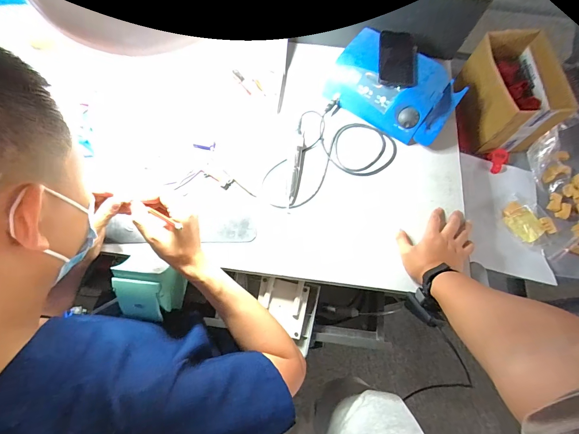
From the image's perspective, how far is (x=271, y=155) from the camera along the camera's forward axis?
0.617 meters

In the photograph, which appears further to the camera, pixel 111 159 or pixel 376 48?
pixel 376 48

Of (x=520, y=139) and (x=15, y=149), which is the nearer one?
(x=15, y=149)

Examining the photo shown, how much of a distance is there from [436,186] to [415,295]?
10.15 inches

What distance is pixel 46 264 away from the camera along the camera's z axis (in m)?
0.262

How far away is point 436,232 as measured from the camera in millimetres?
551

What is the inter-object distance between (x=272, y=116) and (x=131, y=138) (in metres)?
0.298

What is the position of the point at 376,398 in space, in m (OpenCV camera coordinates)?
(0.188, 0.392, 0.636)

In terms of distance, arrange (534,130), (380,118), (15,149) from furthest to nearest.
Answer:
1. (534,130)
2. (380,118)
3. (15,149)

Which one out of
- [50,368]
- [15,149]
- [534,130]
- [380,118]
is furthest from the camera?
[534,130]

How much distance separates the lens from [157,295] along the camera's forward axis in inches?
18.70

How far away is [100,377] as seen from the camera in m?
0.280

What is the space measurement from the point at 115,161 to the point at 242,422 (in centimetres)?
52.2

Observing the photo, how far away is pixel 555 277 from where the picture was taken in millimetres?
665

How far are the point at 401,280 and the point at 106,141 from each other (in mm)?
632

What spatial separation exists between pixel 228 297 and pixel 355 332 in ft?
0.965

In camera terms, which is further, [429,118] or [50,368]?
[429,118]

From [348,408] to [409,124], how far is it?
0.645 m

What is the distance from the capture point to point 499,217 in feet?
2.389

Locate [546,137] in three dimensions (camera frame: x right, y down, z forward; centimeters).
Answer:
(67.5, -21.0, 77.2)

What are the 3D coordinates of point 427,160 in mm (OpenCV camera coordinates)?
(312, -128, 665)

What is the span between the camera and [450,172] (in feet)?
2.142

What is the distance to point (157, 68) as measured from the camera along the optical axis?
0.667m
